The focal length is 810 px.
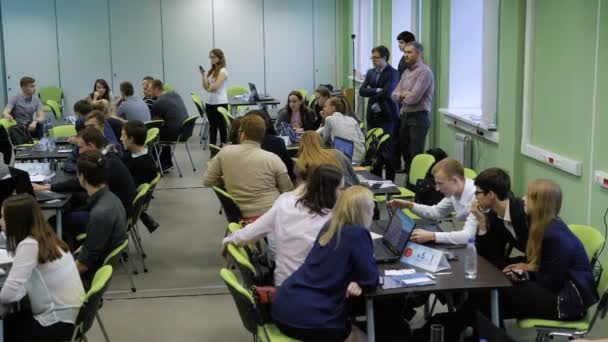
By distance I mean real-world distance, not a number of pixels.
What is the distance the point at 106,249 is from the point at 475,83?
18.2 ft

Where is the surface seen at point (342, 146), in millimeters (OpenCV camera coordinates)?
(335, -213, 7051)

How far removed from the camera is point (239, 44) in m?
16.0

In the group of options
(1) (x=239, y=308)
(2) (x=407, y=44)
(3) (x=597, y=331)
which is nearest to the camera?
(1) (x=239, y=308)

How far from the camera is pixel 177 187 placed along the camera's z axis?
991cm

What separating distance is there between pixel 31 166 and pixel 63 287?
313 cm

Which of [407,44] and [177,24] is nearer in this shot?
[407,44]

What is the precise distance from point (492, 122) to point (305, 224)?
14.0ft

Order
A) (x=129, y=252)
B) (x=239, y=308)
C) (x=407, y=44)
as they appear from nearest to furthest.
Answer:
(x=239, y=308), (x=129, y=252), (x=407, y=44)

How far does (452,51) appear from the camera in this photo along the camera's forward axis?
30.3 feet

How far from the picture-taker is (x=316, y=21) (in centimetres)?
1622

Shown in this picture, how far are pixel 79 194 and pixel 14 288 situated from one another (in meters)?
2.41

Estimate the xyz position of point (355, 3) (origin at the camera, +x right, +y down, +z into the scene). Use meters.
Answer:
(0.97, -3.14, 15.18)

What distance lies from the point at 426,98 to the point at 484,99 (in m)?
0.92

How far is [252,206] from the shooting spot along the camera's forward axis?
5895mm

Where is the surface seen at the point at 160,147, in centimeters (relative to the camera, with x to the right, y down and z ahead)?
(-190, -31, 1070)

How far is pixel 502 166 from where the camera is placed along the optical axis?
7410 mm

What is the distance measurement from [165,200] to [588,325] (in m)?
6.04

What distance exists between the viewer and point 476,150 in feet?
27.3

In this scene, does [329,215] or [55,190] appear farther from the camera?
[55,190]

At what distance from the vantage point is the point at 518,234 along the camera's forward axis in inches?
167

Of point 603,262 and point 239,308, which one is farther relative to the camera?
point 603,262

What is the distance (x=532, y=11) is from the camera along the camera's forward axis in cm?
675
